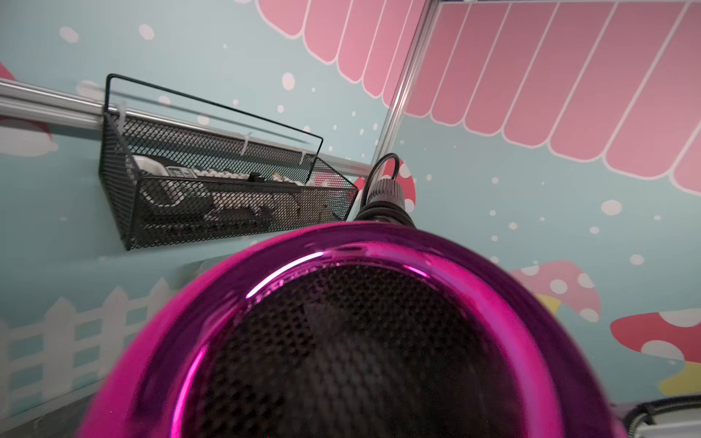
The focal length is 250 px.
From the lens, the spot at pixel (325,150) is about 65.6 centimetres away.
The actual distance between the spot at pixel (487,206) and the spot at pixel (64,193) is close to 82.1 centimetres.
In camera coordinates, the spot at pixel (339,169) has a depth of 67.2 centimetres.
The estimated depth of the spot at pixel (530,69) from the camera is 60.8 centimetres.
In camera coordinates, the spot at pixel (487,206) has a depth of 67.0 centimetres.
